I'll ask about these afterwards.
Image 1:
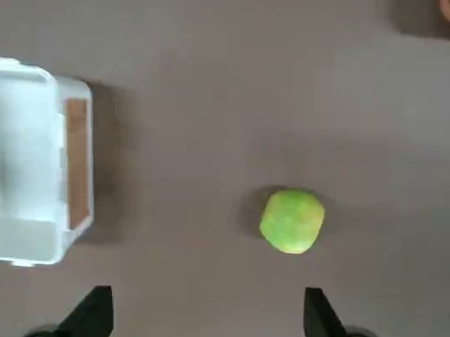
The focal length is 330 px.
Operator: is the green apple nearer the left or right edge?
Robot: right
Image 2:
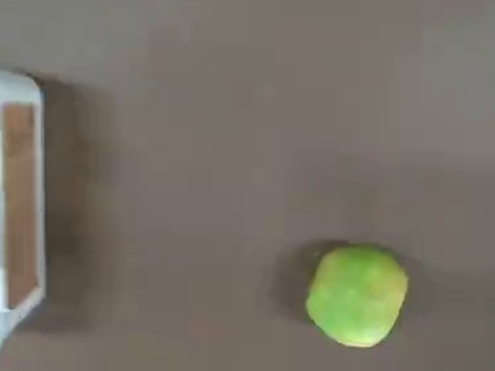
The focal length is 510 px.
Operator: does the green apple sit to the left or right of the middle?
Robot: right
